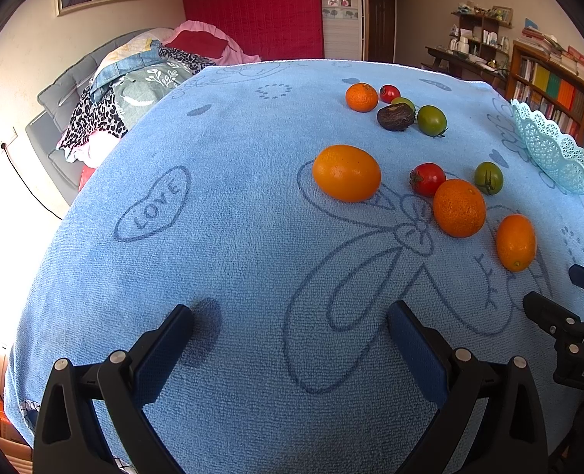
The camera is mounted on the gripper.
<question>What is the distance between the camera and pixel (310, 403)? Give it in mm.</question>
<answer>Around 84 mm</answer>
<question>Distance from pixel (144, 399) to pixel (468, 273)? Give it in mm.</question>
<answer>Around 176 mm</answer>
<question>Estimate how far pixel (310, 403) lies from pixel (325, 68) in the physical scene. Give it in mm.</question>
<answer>Around 499 mm</answer>
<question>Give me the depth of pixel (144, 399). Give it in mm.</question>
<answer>Around 54 mm</answer>
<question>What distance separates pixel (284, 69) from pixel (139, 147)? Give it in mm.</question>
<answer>Around 295 mm</answer>
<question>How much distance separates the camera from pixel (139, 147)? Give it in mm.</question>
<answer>Around 222 mm</answer>
